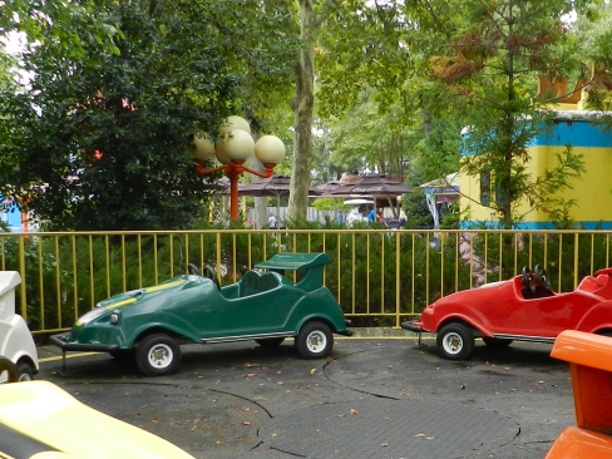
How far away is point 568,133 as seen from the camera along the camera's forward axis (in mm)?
13419

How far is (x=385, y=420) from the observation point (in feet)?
19.2

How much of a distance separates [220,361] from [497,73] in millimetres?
5901

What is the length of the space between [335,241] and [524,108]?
10.5 feet

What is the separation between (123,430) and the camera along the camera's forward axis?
2.88m

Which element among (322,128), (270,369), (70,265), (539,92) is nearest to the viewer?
(270,369)

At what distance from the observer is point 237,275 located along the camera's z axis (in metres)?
10.5

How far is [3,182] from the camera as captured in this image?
40.1ft

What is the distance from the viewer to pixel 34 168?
12201 millimetres

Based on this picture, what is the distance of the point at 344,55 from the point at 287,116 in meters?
18.9

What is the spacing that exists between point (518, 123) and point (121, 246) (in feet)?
18.5

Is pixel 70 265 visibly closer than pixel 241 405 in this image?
No

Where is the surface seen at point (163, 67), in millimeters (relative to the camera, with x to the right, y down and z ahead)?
(-2124, -2456, 12837)

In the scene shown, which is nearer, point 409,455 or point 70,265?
point 409,455

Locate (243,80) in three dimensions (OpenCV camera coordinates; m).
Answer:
(-1.03, -2.57, 14.43)

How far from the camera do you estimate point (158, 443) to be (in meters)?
2.88

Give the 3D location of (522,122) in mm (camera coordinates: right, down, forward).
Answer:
(3082, -1528, 11224)

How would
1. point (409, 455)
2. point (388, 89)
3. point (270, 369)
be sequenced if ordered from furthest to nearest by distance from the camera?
point (388, 89) > point (270, 369) > point (409, 455)

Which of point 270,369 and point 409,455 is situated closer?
point 409,455

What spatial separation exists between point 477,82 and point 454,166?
2021mm

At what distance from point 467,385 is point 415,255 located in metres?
3.54

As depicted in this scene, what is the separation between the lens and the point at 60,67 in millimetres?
12057

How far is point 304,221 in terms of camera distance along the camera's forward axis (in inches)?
475
